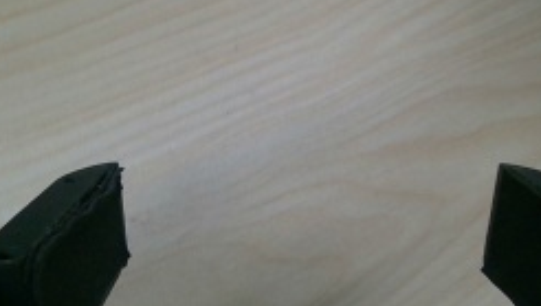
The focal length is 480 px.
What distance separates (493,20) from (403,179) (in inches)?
3.16

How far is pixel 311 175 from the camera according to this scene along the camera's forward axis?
15.4 centimetres

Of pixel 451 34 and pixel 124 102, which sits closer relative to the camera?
pixel 124 102

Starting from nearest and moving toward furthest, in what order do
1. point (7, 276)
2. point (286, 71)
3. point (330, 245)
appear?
point (7, 276) → point (330, 245) → point (286, 71)

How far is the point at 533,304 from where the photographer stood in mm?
84

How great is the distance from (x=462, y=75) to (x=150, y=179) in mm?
116

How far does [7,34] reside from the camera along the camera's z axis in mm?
170

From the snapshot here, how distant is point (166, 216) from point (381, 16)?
0.361 ft

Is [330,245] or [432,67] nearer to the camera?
[330,245]

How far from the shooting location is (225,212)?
0.483ft

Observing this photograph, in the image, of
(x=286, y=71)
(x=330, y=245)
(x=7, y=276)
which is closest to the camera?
(x=7, y=276)

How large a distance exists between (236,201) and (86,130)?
55 millimetres

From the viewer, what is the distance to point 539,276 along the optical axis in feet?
0.272

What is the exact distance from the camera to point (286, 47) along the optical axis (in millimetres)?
174

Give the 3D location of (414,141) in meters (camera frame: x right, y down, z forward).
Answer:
(0.048, -0.004, 0.162)

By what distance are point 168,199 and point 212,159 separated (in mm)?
19

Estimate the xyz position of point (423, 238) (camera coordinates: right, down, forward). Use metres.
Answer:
(0.047, 0.027, 0.147)

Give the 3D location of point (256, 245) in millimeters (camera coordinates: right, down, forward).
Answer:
(-4, 28, 143)

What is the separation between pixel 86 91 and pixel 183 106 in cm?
3.4

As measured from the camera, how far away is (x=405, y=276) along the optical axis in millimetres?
142

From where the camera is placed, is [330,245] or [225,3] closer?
[330,245]

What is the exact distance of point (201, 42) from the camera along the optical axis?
174 mm

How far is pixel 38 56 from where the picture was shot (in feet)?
0.547
